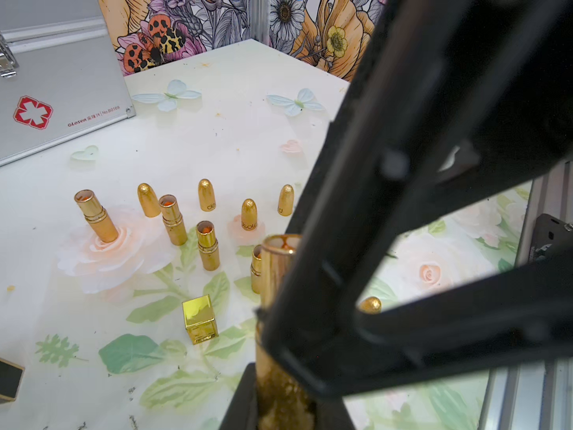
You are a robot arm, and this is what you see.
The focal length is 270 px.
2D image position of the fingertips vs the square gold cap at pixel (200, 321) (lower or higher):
lower
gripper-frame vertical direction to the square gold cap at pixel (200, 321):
down
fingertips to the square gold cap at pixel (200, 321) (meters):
0.15
